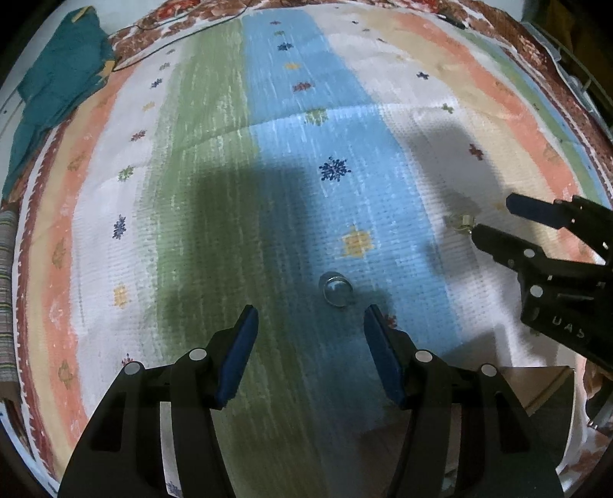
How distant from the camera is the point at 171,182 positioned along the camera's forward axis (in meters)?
0.17

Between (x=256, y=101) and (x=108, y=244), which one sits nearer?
(x=108, y=244)

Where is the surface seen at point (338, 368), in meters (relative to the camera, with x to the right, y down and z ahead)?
(0.017, 0.069, 0.129)

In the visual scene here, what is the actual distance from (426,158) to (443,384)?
171mm

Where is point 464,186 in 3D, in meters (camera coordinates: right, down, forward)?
(0.128, -0.055, 0.161)

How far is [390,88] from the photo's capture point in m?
0.19

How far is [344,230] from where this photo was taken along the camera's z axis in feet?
0.51

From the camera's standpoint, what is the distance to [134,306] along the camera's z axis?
0.14 meters

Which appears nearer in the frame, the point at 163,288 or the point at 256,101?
the point at 163,288

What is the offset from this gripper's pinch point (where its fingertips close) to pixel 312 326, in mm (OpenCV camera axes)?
(2, 9, 6)

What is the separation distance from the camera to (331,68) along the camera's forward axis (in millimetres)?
205

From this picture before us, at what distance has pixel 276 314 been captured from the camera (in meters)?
0.14

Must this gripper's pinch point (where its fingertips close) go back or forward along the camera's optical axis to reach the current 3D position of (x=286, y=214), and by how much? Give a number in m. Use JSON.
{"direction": "forward", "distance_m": 0.028}

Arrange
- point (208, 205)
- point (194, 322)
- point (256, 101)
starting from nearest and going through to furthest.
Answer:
point (194, 322)
point (208, 205)
point (256, 101)

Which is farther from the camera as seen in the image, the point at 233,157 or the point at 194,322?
the point at 233,157

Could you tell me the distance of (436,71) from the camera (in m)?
0.21

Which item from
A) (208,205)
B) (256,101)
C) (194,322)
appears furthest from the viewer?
(256,101)

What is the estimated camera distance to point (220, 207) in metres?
0.16

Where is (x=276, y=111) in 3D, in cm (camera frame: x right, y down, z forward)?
(-3.1, -12.9, 18.6)

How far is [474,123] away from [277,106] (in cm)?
20.7

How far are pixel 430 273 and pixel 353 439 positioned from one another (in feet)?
0.40

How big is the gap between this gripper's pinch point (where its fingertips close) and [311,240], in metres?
0.05

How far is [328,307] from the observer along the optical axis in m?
0.14

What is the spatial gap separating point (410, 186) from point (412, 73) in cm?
17.6

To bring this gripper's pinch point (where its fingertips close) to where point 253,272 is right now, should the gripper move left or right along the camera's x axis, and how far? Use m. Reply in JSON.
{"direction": "left", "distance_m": 0.036}

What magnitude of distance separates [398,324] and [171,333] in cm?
15.0

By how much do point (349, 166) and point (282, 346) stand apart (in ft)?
0.44
